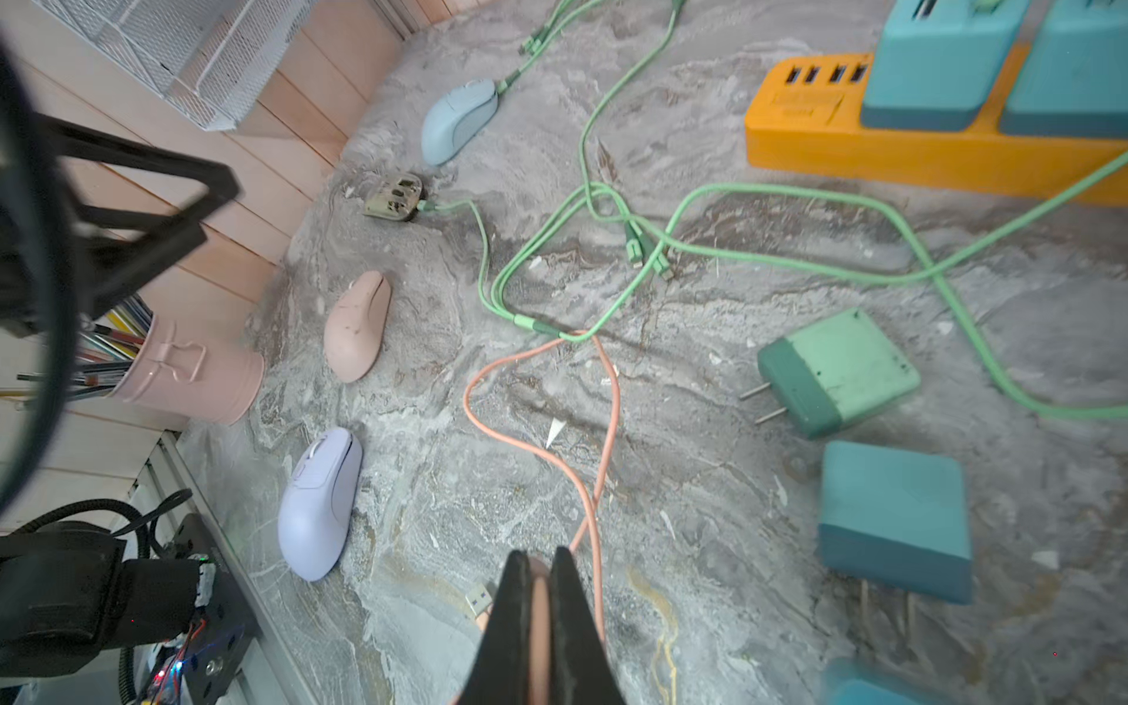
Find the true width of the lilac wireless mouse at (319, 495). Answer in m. 0.052 m.
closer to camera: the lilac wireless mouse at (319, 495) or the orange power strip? The orange power strip.
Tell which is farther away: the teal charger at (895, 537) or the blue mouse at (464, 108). The blue mouse.
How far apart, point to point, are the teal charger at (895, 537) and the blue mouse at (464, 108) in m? 0.463 m.
